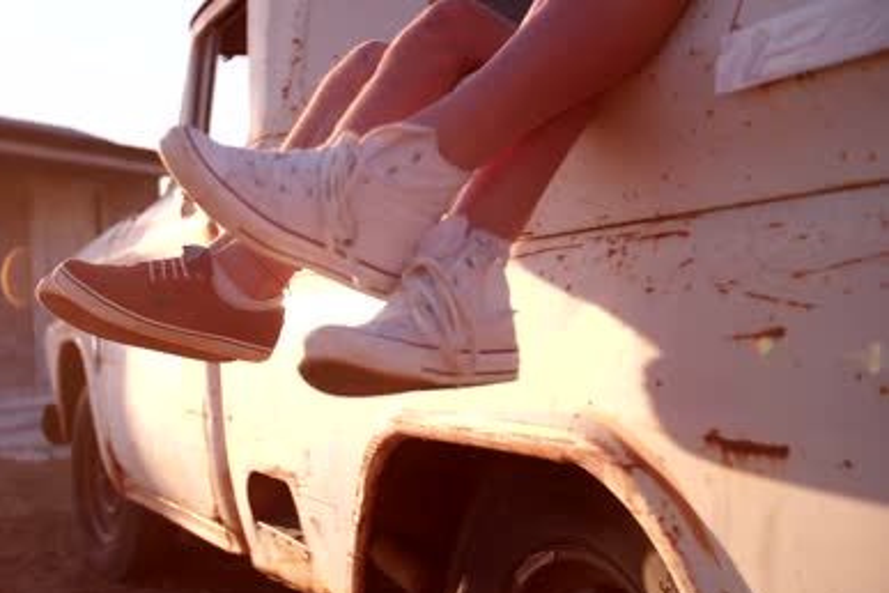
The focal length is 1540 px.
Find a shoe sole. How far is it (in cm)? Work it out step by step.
Location: (260, 221)
Edge pixels: (159, 152), (387, 295)
Size in the image = sqrt((387 - 159)^2 + (295 - 152)^2) = 269 px
Actual size: about 24.9 cm
Depth = focal length * actual size / size in the image = 1540 * 24.9 / 269 = 142.6 cm
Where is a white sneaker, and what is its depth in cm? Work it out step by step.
Location: (325, 198)
Edge pixels: (168, 171), (444, 210)
Size in the image = sqrt((444 - 168)^2 + (210 - 171)^2) = 279 px
Actual size: about 25.7 cm
Depth = focal length * actual size / size in the image = 1540 * 25.7 / 279 = 141.9 cm
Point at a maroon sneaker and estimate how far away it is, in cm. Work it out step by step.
Location: (161, 309)
Edge pixels: (40, 283), (279, 332)
Size in the image = sqrt((279 - 40)^2 + (332 - 283)^2) = 244 px
Actual size: about 25.5 cm
Depth = focal length * actual size / size in the image = 1540 * 25.5 / 244 = 160.9 cm
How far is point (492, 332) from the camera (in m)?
1.371
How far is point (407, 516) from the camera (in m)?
1.765
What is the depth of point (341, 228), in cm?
141.0
